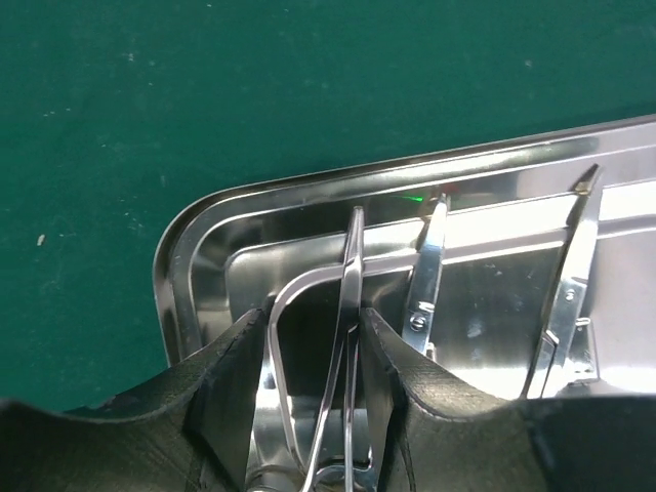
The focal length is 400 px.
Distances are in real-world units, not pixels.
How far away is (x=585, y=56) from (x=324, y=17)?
0.321ft

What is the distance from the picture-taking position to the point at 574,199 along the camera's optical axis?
148 mm

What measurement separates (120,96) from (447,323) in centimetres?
15.3

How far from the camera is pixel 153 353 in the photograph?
159 mm

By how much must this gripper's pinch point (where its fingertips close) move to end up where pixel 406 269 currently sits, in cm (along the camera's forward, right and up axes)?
(0.3, 3.5, 1.7)

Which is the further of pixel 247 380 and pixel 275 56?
pixel 275 56

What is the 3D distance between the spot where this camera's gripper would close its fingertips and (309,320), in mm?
7

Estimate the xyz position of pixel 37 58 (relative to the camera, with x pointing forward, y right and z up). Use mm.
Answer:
(153, -115, 74)

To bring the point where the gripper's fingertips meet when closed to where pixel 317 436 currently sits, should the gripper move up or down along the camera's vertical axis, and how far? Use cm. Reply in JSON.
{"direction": "down", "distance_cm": 4.9}

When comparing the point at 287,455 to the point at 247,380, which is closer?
the point at 247,380

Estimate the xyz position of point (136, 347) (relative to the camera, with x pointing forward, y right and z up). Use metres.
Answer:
(0.159, -0.079, -0.040)

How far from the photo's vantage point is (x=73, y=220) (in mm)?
157

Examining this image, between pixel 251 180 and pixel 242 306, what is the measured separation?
0.160 ft

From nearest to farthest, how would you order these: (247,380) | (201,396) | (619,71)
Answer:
(201,396) → (247,380) → (619,71)

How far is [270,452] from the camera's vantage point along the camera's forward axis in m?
0.159

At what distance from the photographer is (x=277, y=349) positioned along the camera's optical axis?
0.511ft

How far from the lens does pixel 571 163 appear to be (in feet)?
0.479

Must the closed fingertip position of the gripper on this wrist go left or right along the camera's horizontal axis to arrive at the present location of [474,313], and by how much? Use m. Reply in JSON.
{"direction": "right", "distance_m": 0.061}

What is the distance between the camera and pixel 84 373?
0.161 metres

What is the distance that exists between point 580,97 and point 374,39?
80 mm

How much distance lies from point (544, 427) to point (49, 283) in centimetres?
18.3

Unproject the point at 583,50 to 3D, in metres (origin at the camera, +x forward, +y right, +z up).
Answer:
(0.146, 0.092, 0.073)

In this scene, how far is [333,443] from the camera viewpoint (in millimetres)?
157

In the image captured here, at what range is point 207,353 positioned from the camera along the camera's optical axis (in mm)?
101

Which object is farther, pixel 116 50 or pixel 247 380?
pixel 116 50

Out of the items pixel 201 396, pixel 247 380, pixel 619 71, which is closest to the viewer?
pixel 201 396
